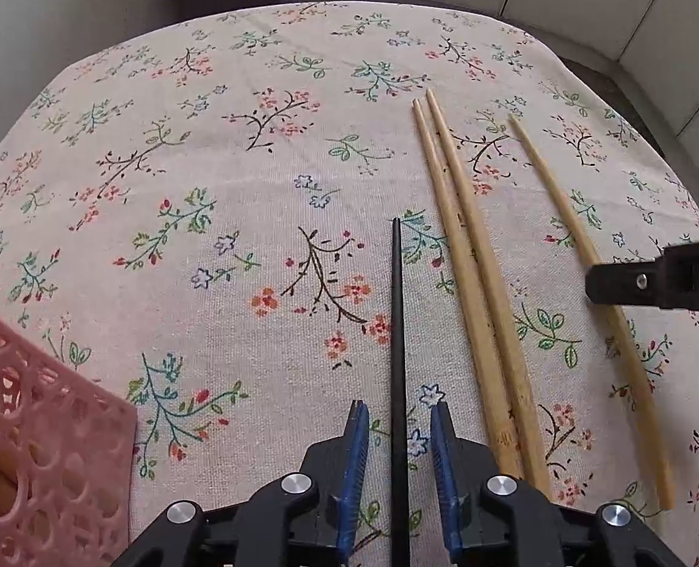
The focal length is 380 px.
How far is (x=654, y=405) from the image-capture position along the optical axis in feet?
0.411

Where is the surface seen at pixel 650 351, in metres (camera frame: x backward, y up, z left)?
(-0.139, -0.030, -0.146)

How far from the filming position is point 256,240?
0.515ft

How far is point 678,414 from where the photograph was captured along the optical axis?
4.84 inches

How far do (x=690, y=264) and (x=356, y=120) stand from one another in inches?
7.03

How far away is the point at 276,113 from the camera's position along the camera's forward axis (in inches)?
7.86

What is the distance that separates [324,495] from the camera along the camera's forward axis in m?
0.073

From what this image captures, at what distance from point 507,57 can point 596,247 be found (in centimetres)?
19.3

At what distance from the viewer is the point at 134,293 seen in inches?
5.63

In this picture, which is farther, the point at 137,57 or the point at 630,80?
the point at 630,80

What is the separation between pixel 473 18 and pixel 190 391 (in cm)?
36.6

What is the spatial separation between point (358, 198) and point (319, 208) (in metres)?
0.019

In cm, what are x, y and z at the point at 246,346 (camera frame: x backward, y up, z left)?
(-13.5, -2.3, 3.9)

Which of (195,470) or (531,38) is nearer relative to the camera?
(195,470)

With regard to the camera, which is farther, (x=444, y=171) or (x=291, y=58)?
(x=291, y=58)

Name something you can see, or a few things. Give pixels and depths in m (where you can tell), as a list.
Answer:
- single bamboo chopstick [586, 248]: 0.163 m
- pink openwork basket [5, 447]
- black chopstick [398, 386]: 0.129 m
- flowered tablecloth [206, 167]: 0.178 m

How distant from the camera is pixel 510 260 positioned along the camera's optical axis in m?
0.158

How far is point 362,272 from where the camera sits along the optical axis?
0.498ft
